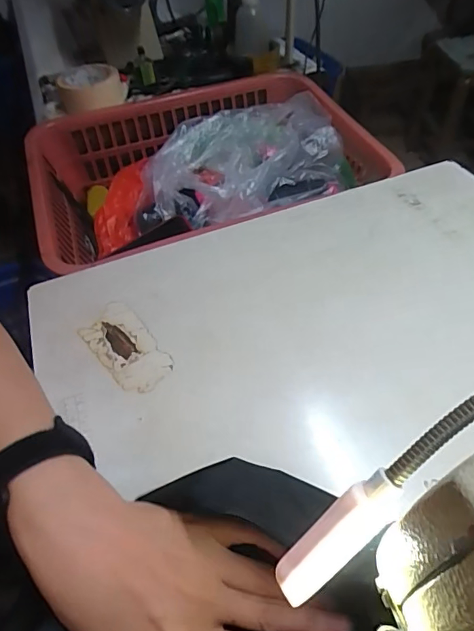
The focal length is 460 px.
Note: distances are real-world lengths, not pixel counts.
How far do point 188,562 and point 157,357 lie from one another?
199mm

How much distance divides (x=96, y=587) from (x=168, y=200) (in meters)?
0.520

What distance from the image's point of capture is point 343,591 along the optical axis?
267 millimetres

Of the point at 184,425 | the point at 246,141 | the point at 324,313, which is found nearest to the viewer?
the point at 184,425

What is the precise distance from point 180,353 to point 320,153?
424mm

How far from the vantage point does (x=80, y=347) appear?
43.3cm

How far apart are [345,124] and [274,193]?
0.164 metres

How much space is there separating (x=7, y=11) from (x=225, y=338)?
63.32 inches

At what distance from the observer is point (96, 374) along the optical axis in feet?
1.338

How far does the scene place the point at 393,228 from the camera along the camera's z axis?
502 mm

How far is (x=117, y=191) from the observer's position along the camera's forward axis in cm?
73.7

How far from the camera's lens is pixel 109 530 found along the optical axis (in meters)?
0.238

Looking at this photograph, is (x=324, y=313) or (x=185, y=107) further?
(x=185, y=107)

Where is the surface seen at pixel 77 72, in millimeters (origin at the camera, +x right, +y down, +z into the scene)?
(-282, -430, 814)

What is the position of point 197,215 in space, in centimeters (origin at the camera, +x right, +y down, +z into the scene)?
(-5.7, -14.5, 66.6)

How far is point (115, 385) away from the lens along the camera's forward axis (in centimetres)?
39.9

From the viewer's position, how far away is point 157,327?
1.442ft

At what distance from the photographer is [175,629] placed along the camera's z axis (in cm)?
23.0

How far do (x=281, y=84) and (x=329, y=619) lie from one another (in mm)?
812

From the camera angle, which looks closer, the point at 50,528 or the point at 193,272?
the point at 50,528

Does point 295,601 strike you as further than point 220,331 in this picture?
No

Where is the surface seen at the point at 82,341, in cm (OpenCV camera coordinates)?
(-14.7, 2.5, 43.7)

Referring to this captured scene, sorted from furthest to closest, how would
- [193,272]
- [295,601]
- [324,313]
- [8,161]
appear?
[8,161], [193,272], [324,313], [295,601]
